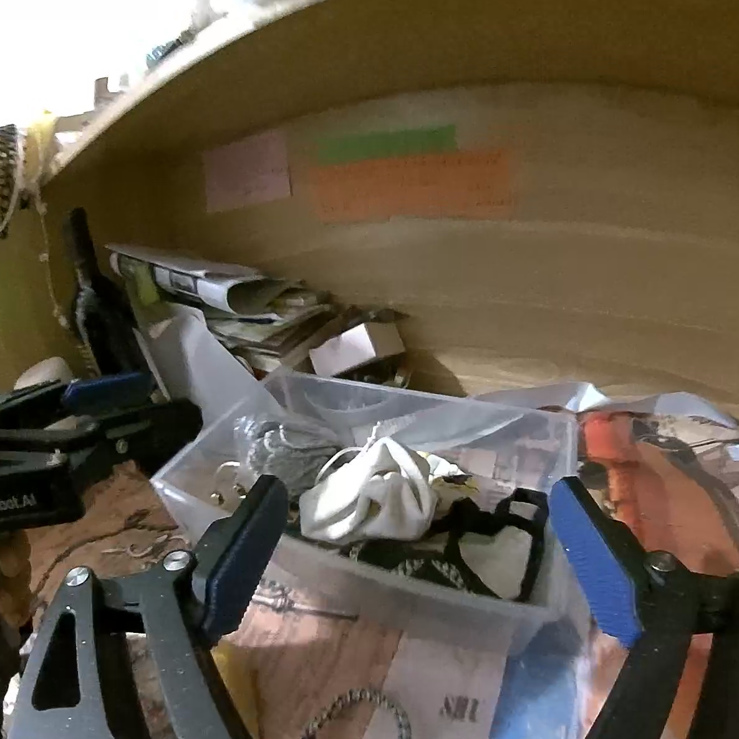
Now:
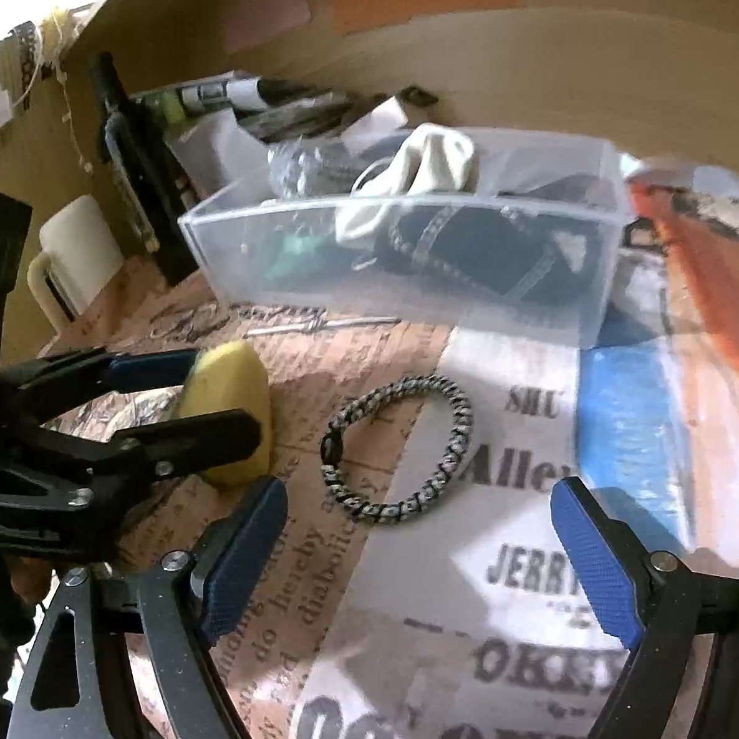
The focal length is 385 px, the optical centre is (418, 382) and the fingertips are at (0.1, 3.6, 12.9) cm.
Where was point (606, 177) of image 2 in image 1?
[562, 453]
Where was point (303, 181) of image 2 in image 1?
[269, 463]
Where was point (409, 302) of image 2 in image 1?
[367, 599]
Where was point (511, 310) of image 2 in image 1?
[454, 616]
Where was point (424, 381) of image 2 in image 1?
[376, 698]
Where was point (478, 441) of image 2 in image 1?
out of view
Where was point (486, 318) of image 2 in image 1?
[432, 622]
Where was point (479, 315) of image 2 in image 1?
[426, 619]
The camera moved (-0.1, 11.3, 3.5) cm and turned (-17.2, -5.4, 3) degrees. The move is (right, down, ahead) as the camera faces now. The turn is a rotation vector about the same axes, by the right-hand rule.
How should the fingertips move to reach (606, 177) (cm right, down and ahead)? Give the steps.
In image 1: (562, 453)
Lens distortion: too large to triangulate
Depth ≈ 20.1 cm
Right of the camera ≈ 12.1 cm
Down from the camera ≈ -13.3 cm
Offset = (right, down, depth) − fingertips = (12.1, -13.3, 20.1) − (0.1, 3.6, 12.9) = (12.0, -16.9, 7.2) cm
Between the fingers? no
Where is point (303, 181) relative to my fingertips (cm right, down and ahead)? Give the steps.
In image 1: (269, 463)
Lens distortion: too large to triangulate
Depth ≈ 20.7 cm
Right of the camera ≈ -7.1 cm
Down from the camera ≈ -12.5 cm
Offset = (right, down, depth) − fingertips = (-7.1, -12.5, 20.7) − (0.1, 3.6, 12.9) = (-7.2, -16.1, 7.8) cm
Between the fingers? no
